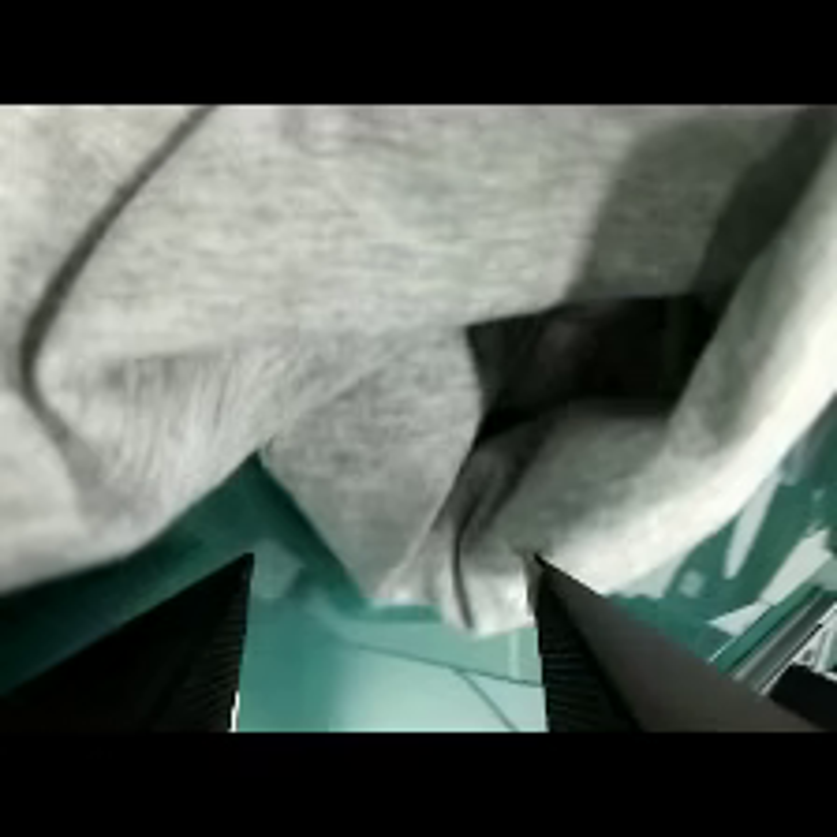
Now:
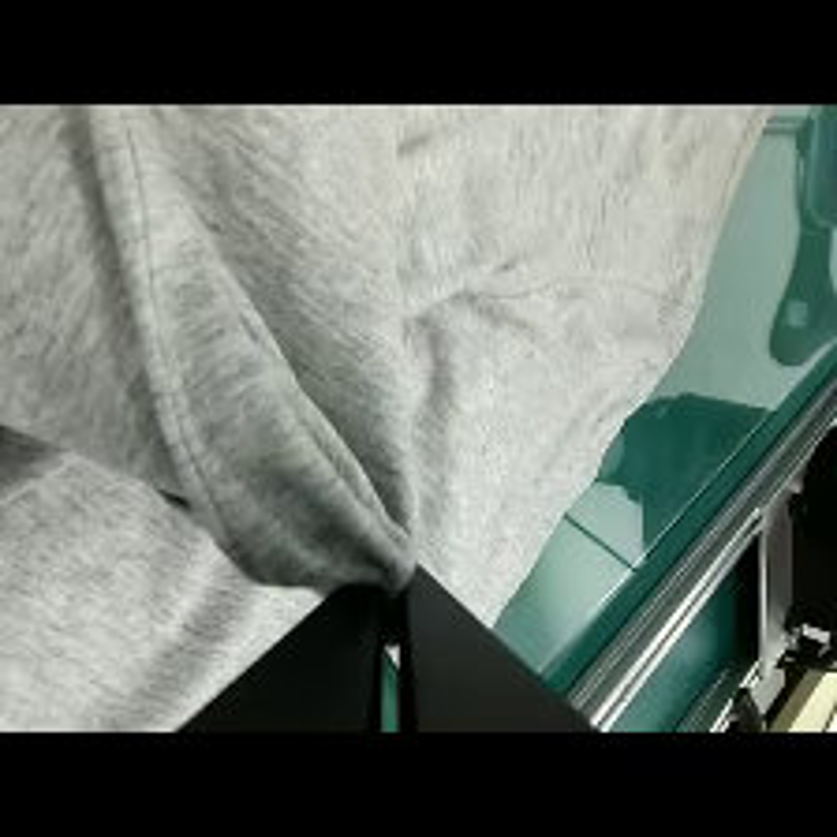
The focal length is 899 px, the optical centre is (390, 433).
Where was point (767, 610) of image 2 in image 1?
out of view
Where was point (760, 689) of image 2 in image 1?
out of view
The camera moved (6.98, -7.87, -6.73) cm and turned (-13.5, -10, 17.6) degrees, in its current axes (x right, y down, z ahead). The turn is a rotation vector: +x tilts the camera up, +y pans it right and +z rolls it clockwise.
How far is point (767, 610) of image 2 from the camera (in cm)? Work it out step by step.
Match in image 1: out of view, so can't triangulate
Depth ≈ 59.4 cm
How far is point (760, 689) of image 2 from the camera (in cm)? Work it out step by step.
Match in image 1: out of view, so can't triangulate
Depth ≈ 62.3 cm
